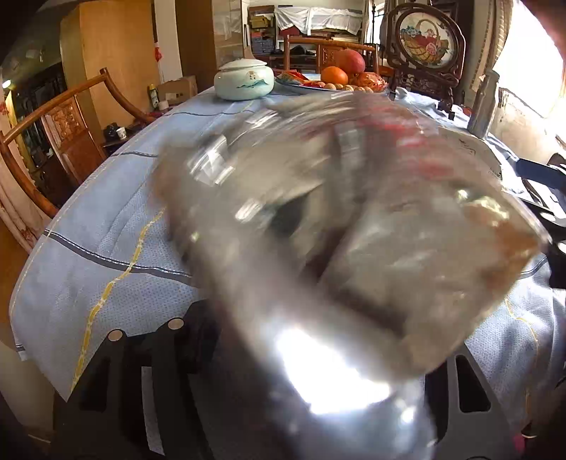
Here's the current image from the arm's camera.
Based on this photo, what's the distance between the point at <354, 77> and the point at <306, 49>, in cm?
354.3 cm
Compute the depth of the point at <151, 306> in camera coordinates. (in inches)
4.3 in
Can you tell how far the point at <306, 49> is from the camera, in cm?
280.7 cm
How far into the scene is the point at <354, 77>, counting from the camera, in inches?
17.7 in
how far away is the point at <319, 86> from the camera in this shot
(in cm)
43.1 cm
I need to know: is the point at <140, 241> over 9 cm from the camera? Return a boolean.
True
